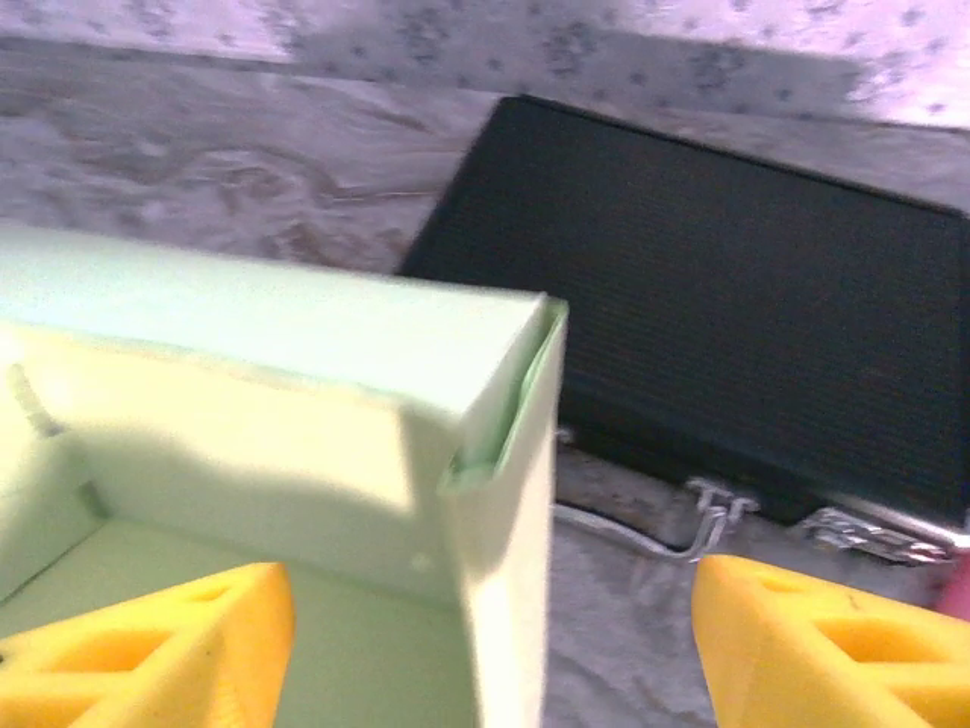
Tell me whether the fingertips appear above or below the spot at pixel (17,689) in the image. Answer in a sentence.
In the image, the fingertips are above the spot at pixel (17,689).

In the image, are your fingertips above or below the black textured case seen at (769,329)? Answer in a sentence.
In the image, the fingertips are below the black textured case seen at (769,329).

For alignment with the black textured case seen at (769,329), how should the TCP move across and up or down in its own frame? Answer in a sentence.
Go 140 mm to the right and 37 mm down.

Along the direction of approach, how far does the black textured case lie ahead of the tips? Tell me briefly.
203 mm or so.

